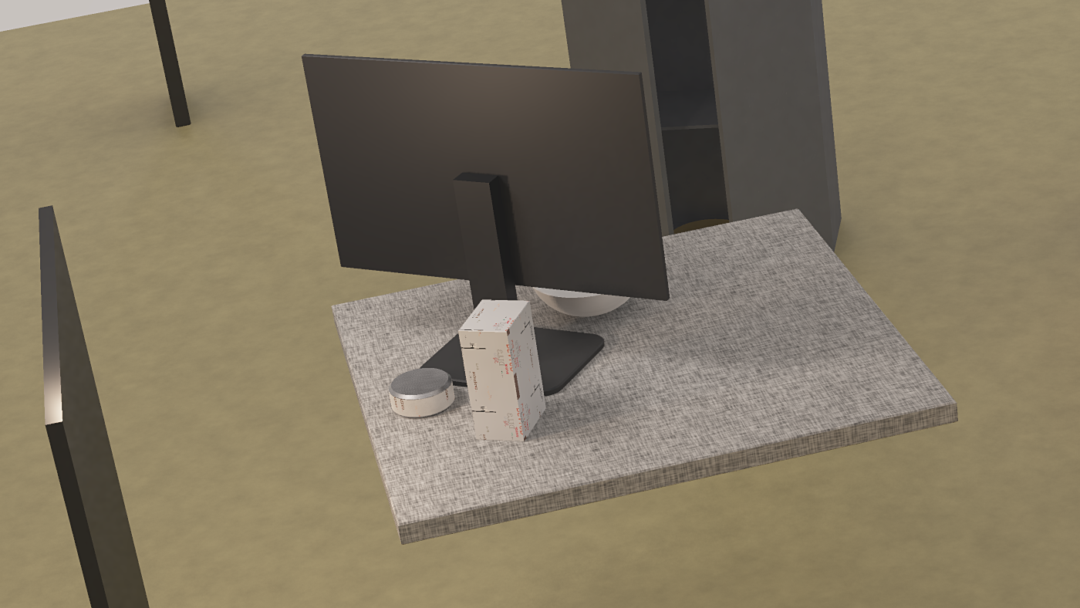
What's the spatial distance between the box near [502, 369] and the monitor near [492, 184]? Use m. roughly 0.26m
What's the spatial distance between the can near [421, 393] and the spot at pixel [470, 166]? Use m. roughly 0.30m
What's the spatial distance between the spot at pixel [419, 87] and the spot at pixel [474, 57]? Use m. roughly 3.56m
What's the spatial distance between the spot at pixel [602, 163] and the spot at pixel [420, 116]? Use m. roughly 0.27m
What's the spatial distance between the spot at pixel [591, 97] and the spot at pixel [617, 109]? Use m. roughly 0.04m
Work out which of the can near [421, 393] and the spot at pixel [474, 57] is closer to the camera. The can near [421, 393] is in front.
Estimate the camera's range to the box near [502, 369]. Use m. Somewhere near 3.05m.
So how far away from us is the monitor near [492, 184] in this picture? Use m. 3.16m or so.
